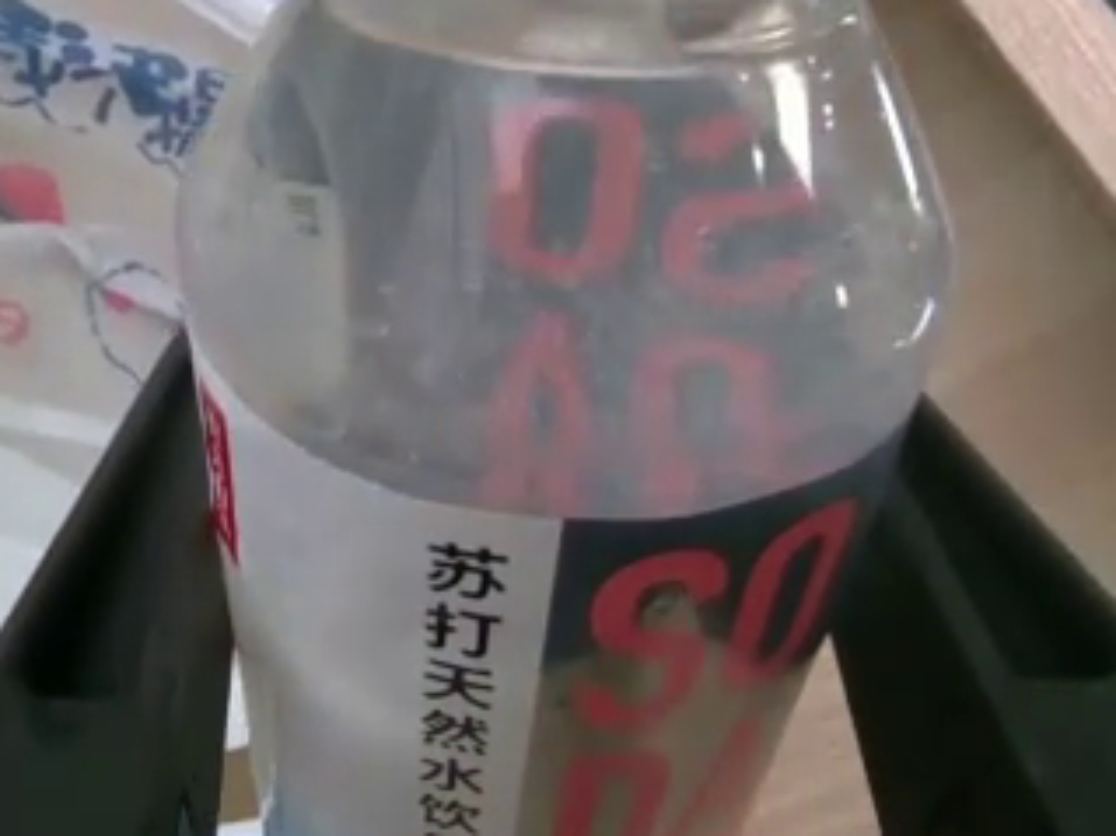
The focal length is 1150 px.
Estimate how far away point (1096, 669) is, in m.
0.081
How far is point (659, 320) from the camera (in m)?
0.073
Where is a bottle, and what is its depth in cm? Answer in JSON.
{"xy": [571, 302], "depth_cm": 7.3}
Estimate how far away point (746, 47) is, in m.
0.071
